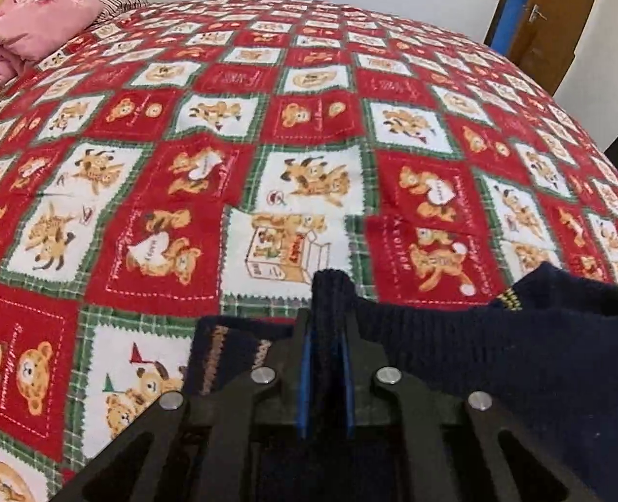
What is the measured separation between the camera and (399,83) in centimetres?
32.7

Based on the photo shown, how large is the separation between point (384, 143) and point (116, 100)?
29.9 cm

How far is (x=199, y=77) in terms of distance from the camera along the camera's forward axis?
30.2 centimetres

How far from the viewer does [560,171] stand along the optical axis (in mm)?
286

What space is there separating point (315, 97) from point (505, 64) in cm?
72.3

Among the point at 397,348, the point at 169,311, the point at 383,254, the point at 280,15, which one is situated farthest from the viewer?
the point at 280,15

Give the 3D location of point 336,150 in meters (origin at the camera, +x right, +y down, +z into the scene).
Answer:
(0.021, -0.080, 0.230)

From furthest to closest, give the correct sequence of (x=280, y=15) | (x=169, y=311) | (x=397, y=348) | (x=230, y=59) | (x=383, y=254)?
(x=280, y=15), (x=230, y=59), (x=383, y=254), (x=169, y=311), (x=397, y=348)

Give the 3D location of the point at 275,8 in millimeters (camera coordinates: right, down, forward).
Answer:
(-107, -693, 643)

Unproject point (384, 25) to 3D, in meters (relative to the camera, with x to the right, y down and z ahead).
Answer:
(0.207, -0.643, 0.651)

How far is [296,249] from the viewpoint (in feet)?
0.570

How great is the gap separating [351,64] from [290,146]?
0.223 meters

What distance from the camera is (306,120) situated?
0.259 meters

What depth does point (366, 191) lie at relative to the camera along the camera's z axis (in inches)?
8.01

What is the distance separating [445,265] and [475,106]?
297mm

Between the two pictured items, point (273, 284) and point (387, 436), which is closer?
point (387, 436)

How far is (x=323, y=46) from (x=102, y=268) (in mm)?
453

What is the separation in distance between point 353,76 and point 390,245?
0.257m

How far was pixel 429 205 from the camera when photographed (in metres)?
0.203

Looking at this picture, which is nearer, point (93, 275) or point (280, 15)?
point (93, 275)

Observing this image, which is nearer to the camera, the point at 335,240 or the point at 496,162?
the point at 335,240

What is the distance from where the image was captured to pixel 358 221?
18.8cm

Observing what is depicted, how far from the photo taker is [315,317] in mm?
123
